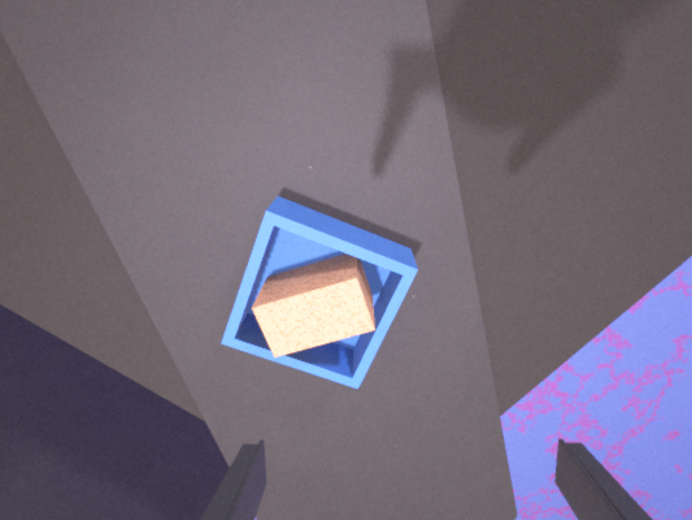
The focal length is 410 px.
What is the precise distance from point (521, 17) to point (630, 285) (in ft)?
0.704

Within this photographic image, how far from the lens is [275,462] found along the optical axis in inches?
15.39

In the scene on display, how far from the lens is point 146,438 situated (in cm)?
70.0

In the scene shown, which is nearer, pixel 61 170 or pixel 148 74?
pixel 148 74

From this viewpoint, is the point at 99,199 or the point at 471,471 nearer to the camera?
the point at 99,199

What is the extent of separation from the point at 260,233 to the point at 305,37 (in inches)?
4.92

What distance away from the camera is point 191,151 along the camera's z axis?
28.8 centimetres

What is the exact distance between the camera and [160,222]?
0.307 m

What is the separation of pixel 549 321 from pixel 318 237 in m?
0.205

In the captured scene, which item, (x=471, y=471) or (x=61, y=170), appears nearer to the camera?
(x=61, y=170)

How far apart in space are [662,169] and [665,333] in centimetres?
123.6

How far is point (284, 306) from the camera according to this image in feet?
0.879

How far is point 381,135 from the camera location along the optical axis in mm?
280

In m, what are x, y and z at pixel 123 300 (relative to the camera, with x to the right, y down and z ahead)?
(-0.174, 0.032, 0.333)

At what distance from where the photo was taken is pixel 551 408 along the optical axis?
1.337 meters

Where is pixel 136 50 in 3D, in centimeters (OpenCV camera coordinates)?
(-13.0, -13.1, 26.6)

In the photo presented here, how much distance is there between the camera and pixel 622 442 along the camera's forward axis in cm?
138.3
